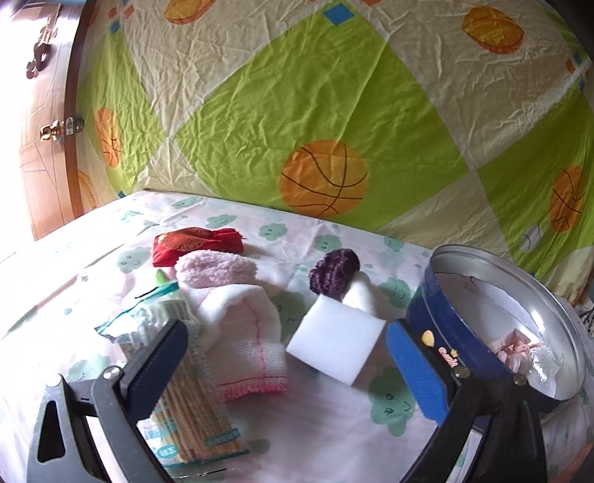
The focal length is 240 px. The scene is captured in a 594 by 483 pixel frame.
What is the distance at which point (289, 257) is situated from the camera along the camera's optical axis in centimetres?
32.4

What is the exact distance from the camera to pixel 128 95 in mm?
375

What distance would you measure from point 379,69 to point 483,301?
378 mm

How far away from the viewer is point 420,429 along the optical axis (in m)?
0.124

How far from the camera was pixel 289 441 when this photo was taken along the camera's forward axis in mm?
117

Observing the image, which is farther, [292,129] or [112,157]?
[112,157]

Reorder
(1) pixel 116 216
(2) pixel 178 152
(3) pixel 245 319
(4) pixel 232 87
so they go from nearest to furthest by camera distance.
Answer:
(3) pixel 245 319, (4) pixel 232 87, (1) pixel 116 216, (2) pixel 178 152

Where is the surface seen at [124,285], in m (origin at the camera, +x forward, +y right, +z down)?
(0.218, -0.195, 0.048)

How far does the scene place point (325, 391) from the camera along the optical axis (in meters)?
0.157

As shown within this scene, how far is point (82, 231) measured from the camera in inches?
11.95

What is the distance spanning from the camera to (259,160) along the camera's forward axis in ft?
1.303

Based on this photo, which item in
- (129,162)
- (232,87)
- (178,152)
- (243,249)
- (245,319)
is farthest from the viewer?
(129,162)

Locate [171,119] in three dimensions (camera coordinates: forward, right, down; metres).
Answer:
(0.389, -0.246, -0.248)

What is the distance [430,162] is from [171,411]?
427 millimetres

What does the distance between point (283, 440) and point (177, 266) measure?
169mm

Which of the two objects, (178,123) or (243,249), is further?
(178,123)

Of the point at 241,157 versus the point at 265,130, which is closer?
the point at 265,130

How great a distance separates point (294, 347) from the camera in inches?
6.57

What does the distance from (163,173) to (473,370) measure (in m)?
0.597

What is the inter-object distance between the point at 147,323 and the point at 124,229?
0.987 ft

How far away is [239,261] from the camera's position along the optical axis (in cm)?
20.1

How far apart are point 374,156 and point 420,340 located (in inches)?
12.68

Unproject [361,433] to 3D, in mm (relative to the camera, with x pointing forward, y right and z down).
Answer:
(125, 47, 133)
